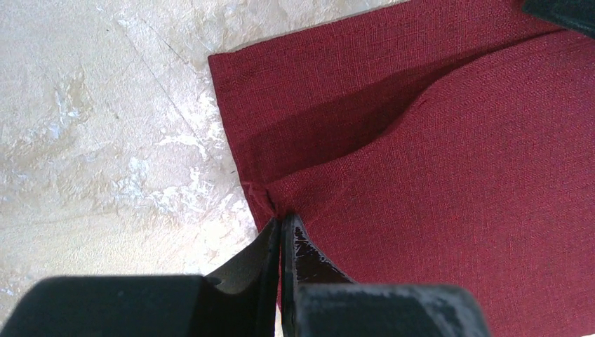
Is the camera more than 20 inches away from point [505, 264]? Write 1 for yes and 0 for no.
Answer: 0
Is the camera more than 4 inches away from point [417, 16]? Write 1 for yes and 0 for no.
Answer: 1
Is the camera more than 4.8 inches away from point [549, 166]? Write 1 for yes and 0 for no.
Answer: 1
Is the camera more than 15 inches away from point [468, 276]? Write 1 for yes and 0 for no.
Answer: 0
Is the camera more than 3 inches away from point [300, 166]? Write 1 for yes and 0 for no.
Answer: 1
Is the camera more than 4 inches away from point [560, 322]? Write 1 for yes and 0 for no.
Answer: 1
